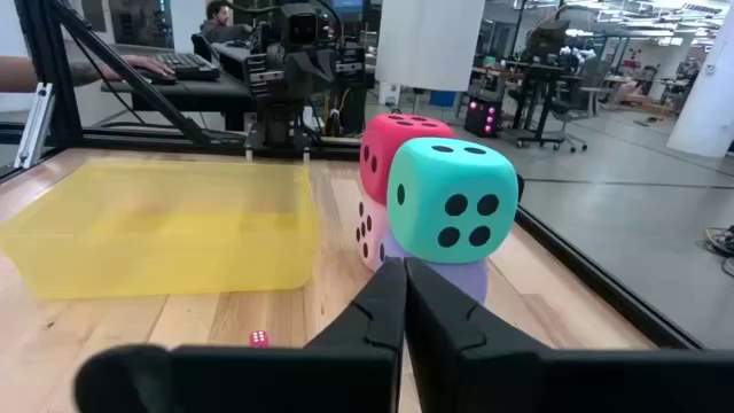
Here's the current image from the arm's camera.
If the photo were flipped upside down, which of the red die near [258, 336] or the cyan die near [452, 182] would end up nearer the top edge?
the red die
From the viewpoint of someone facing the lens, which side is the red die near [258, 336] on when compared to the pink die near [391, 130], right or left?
right
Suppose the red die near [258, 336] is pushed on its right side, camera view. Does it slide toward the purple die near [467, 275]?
no
